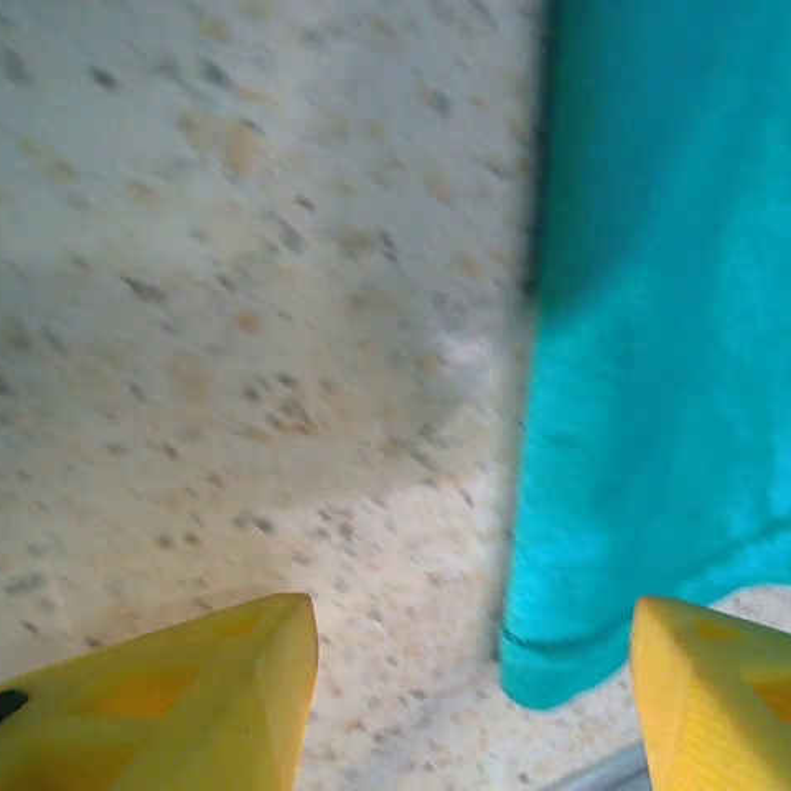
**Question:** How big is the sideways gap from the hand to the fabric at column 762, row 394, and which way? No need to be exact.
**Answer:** right: 6 centimetres

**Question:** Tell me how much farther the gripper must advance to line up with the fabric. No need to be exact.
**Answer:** 5 centimetres

